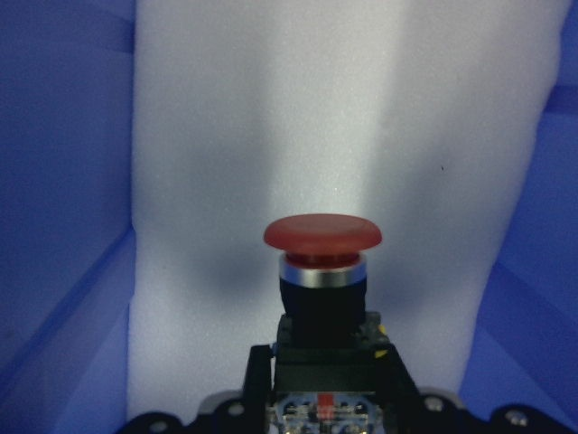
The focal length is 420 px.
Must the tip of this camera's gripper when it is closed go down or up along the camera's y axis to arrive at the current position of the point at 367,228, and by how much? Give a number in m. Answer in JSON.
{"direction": "up", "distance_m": 0.053}

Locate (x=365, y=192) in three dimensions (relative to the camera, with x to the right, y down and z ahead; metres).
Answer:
(0.034, -0.011, 0.190)

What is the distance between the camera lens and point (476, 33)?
0.171 metres

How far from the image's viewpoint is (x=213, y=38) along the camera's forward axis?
164mm

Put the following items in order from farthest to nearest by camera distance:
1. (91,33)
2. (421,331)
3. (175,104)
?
(421,331)
(175,104)
(91,33)

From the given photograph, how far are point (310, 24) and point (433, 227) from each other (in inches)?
4.15

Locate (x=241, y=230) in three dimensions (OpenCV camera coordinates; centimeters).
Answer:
(-2.2, 0.6, 19.0)

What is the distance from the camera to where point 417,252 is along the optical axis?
7.94 inches

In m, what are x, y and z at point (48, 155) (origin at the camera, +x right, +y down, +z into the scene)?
(-0.063, -0.016, 0.108)

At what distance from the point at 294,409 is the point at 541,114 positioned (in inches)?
6.31

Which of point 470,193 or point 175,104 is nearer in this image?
point 175,104

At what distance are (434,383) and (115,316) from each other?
0.546 feet

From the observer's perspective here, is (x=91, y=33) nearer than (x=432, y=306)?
Yes

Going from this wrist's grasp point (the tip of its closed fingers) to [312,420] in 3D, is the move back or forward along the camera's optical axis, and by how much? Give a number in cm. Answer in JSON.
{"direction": "back", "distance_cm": 1.9}

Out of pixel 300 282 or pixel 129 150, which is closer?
pixel 300 282

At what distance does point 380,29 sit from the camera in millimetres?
168

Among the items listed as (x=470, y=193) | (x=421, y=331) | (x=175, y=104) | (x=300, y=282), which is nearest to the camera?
(x=300, y=282)

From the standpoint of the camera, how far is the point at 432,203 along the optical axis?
0.637ft

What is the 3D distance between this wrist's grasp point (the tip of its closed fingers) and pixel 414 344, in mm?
78

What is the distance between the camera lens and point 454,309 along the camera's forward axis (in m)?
0.213

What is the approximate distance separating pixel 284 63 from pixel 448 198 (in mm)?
95

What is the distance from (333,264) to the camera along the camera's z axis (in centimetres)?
15.2

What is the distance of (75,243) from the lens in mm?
131

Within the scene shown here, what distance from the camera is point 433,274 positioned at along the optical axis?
20.6cm

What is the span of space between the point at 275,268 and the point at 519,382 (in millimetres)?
119

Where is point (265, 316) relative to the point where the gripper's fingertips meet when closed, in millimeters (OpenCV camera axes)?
(-24, -9, 45)

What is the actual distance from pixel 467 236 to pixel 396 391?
4.06 inches
